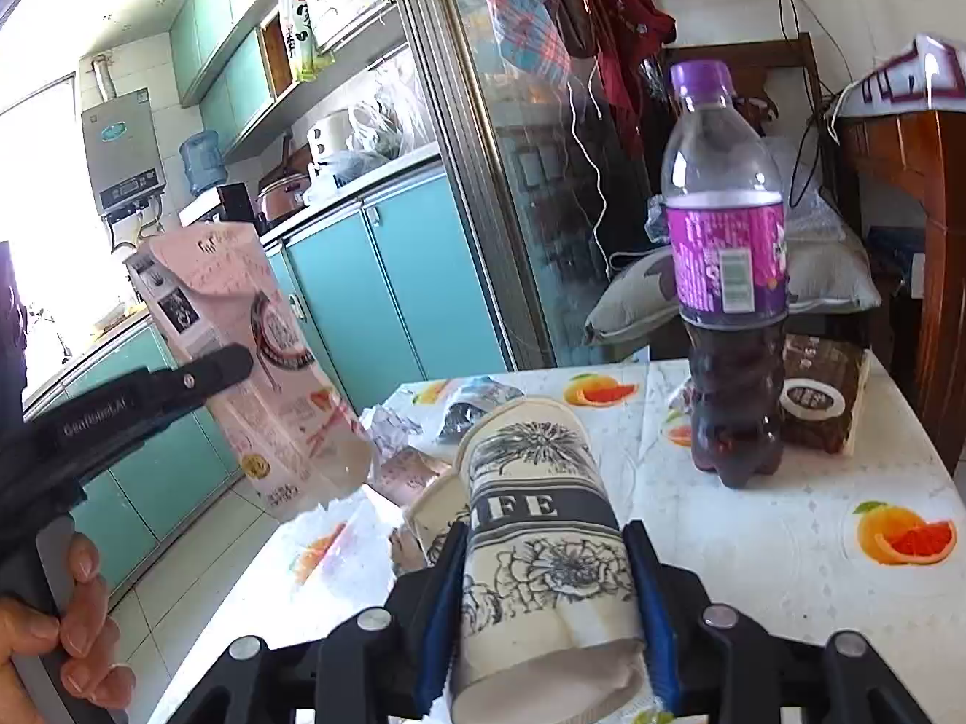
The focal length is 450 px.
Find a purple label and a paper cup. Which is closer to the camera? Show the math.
Purple label: at (727, 253), depth ≈ 18.9 cm
Paper cup: at (549, 648), depth ≈ 7.8 cm
Comparison: 7.8 < 18.9
Closer: paper cup
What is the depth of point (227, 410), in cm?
16.5
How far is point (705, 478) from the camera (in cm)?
28.7
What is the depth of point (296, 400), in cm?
18.4
